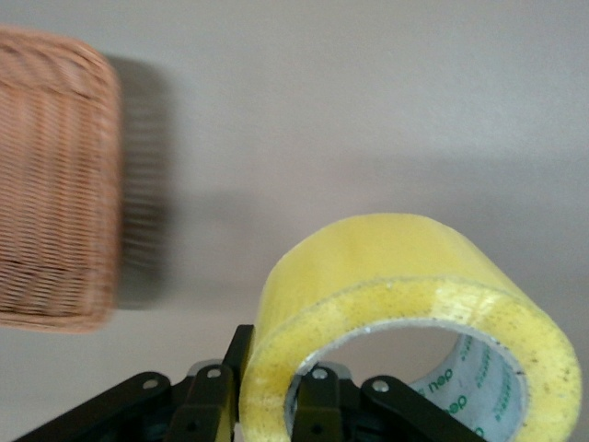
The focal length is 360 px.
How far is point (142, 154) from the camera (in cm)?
34.3
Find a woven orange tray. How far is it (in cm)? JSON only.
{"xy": [60, 110], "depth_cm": 32.7}
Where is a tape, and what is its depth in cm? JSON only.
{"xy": [371, 273], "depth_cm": 10.2}
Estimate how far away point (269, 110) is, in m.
0.339
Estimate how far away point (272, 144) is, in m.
0.346
